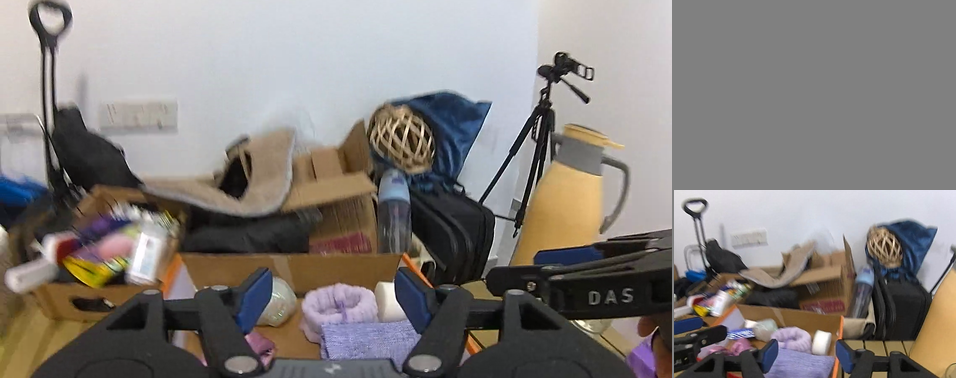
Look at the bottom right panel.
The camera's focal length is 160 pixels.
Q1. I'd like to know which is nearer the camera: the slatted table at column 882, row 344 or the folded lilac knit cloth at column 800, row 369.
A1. The folded lilac knit cloth.

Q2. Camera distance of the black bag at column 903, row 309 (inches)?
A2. 21.4 inches.

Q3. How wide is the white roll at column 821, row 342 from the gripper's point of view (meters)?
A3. 0.041 meters.

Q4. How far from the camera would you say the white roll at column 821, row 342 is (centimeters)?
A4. 34.3 centimeters.

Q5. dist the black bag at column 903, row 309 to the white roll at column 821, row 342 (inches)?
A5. 15.9 inches.

